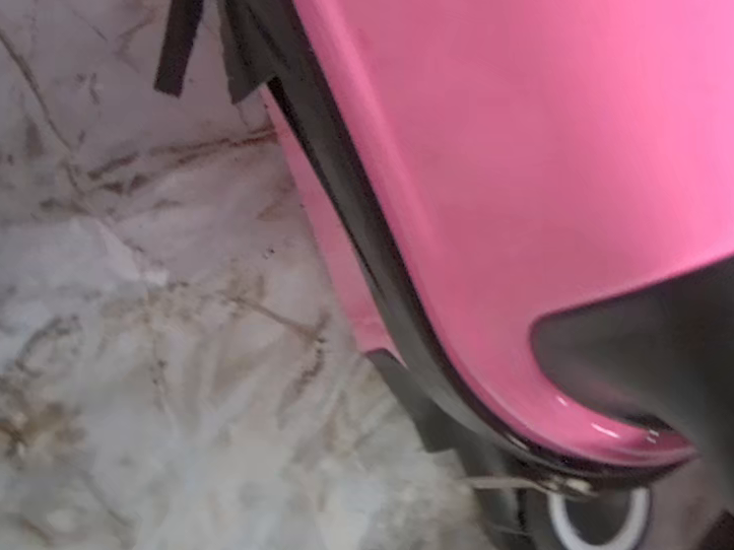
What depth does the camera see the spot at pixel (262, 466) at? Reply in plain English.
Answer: Estimated at 275 millimeters.
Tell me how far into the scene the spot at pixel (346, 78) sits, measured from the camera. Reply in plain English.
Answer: 129 millimeters from the camera.
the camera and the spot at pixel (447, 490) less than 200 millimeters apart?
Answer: no
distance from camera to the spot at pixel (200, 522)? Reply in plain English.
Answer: I'd estimate 269 millimeters.
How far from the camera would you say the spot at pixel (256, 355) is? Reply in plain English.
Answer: I'd say 279 millimeters.
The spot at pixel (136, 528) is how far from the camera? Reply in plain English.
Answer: The depth is 265 millimeters.
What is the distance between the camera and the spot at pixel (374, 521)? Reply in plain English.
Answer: Roughly 280 millimeters from the viewpoint.
